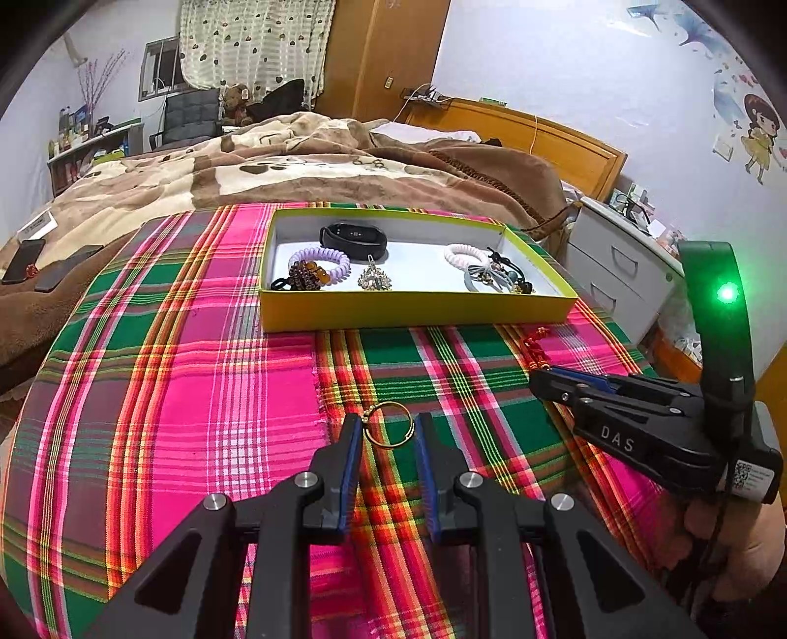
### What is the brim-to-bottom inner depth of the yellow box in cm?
3 cm.

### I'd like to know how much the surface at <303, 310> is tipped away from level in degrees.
88 deg.

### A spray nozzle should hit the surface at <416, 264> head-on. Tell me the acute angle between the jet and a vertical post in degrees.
1 deg.

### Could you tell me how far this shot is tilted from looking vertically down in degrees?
51 deg.

